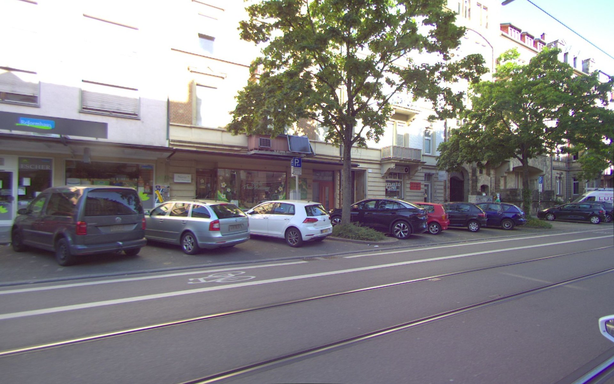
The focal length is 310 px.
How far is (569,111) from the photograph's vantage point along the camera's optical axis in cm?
1701

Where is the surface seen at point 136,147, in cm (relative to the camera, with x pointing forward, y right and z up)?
(1308, -718, 186)

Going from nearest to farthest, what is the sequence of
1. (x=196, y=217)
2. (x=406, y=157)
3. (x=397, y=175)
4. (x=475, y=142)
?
(x=196, y=217), (x=475, y=142), (x=406, y=157), (x=397, y=175)

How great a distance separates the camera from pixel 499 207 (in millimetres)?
17578

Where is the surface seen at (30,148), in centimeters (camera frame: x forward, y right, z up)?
(1289, -1143, 179)

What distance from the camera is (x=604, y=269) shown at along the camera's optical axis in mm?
6976

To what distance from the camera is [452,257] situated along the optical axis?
8.46 meters

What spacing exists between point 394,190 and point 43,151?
80.1 ft

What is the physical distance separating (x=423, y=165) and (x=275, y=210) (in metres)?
17.5

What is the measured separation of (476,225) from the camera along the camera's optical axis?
1600 centimetres

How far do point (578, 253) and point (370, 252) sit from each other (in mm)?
5886

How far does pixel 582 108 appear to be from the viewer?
56.8 feet

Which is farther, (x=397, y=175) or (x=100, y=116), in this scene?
(x=397, y=175)

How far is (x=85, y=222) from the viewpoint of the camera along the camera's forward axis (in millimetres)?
7063

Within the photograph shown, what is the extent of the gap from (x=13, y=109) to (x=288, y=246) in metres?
12.4

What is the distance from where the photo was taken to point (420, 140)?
2493 centimetres

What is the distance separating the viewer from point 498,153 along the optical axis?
20.1m

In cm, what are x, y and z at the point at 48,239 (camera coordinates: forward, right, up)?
(765, -634, -105)

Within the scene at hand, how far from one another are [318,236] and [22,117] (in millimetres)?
11345

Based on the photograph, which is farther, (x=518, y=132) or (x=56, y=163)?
(x=518, y=132)

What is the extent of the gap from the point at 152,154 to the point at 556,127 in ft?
67.6

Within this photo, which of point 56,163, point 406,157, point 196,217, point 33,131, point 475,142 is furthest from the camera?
point 406,157

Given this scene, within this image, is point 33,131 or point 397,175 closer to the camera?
point 33,131
